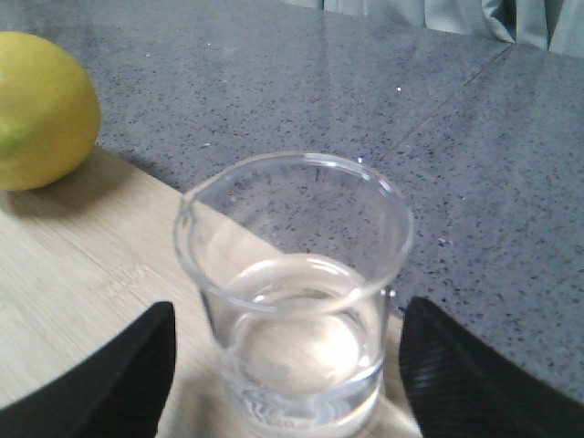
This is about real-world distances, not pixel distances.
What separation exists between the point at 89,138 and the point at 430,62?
0.275 meters

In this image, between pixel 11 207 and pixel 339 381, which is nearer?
pixel 339 381

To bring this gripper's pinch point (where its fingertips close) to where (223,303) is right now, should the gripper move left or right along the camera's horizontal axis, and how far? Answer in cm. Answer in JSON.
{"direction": "left", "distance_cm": 2.4}

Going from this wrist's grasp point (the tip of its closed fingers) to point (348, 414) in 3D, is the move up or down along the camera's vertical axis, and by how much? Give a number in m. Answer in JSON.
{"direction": "down", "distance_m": 0.022}

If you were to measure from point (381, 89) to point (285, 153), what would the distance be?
0.109 meters

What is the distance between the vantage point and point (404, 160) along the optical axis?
0.252 metres

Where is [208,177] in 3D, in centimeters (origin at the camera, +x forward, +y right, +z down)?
(24.5, -4.8, -1.7)

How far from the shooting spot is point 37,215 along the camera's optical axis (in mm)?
188

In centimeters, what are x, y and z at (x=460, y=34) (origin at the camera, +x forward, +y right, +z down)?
(41.2, 15.1, -16.0)

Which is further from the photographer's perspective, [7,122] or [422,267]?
[422,267]

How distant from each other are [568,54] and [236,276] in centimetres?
35.3

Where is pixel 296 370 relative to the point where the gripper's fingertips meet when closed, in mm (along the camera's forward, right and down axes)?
(13, 0, 15)

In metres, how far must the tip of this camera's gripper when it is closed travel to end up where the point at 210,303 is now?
0.043

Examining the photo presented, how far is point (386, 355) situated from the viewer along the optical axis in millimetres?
133

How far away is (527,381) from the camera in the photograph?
0.256 ft

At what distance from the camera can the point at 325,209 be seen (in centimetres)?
21.9

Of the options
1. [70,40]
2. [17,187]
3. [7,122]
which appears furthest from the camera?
[70,40]

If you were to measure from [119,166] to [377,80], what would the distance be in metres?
0.206

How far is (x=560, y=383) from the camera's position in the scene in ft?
0.475

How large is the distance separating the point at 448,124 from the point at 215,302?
0.200 metres

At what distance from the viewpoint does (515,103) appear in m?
0.302

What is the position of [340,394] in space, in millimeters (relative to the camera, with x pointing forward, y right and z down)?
(118, 12, 49)

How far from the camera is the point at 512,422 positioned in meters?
0.066

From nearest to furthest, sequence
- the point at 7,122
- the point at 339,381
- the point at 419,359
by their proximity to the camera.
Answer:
the point at 419,359, the point at 339,381, the point at 7,122

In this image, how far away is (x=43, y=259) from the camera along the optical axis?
0.168 m

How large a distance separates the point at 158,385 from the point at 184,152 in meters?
0.184

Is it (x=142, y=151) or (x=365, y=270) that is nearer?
(x=365, y=270)
